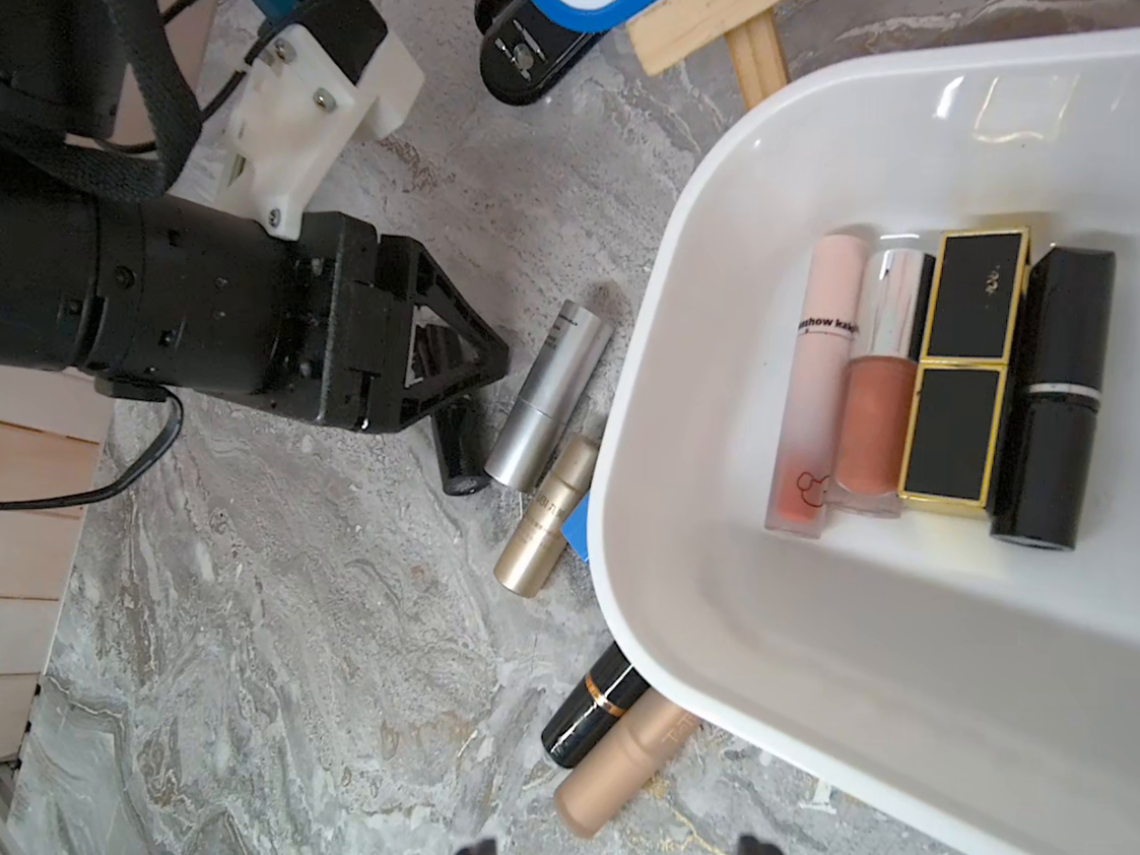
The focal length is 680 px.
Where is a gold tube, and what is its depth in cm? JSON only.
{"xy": [546, 520], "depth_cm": 27.0}
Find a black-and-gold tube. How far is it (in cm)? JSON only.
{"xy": [594, 707], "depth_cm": 24.5}
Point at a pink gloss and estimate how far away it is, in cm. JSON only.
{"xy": [813, 381], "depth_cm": 21.7}
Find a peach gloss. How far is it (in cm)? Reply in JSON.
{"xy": [882, 391], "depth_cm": 20.2}
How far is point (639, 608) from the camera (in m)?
0.195
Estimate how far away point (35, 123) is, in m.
0.161
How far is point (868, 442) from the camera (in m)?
0.203
